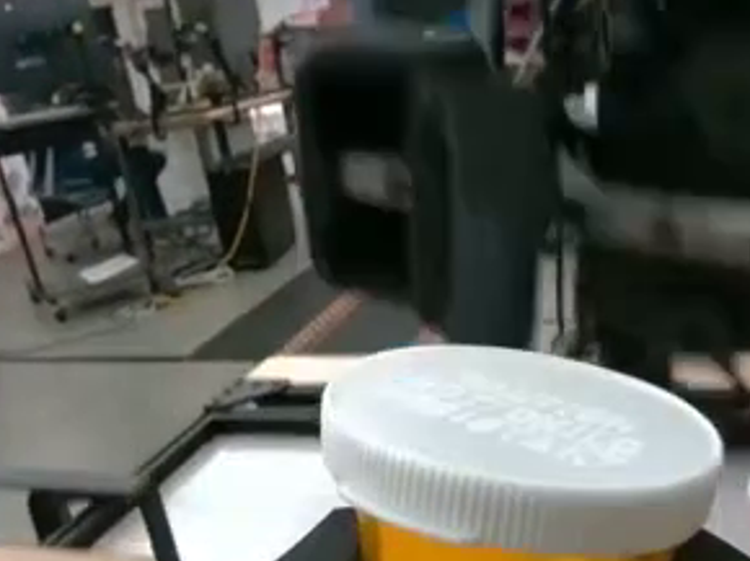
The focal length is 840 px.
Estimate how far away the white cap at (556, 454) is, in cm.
8.5
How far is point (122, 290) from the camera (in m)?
4.300
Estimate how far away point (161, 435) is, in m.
2.787
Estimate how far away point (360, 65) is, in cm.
18.1
